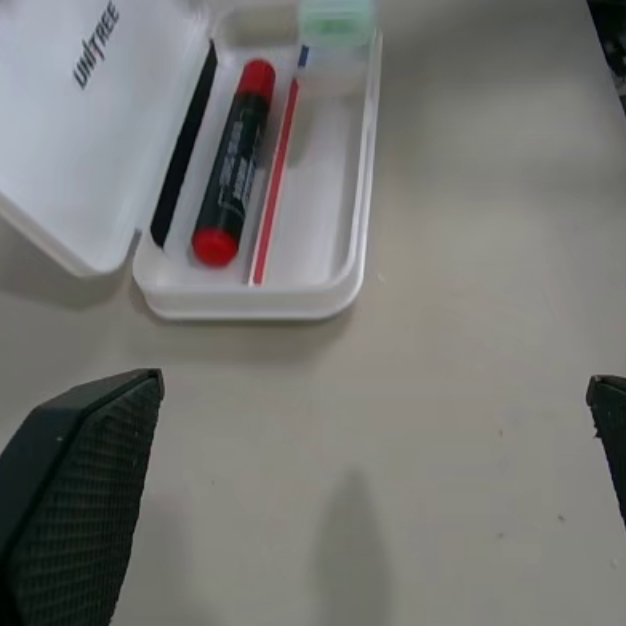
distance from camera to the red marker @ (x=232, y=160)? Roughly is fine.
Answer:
About 0.26 metres
